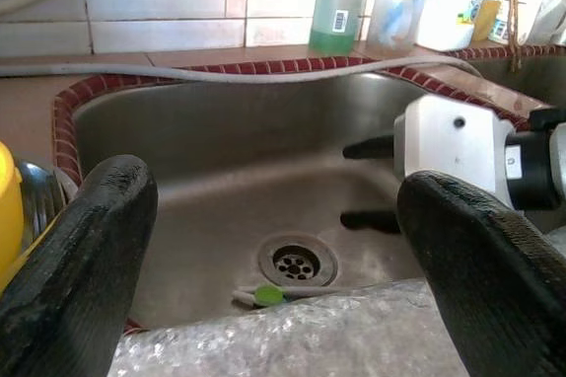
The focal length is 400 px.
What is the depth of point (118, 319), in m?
0.075
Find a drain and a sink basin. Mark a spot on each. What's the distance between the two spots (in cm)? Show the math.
Drain: at (293, 258), depth: about 43.9 cm
Sink basin: at (257, 184), depth: about 52.2 cm
Gap across the image: about 8.7 cm
Depth gap = 52.2 - 43.9 = 8.3 cm
Distance = sqrt(gap across the image^2 + depth gap^2) = sqrt(8.7^2 + 8.3^2) = 12.0 cm
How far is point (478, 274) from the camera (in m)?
0.073
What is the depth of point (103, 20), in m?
0.444
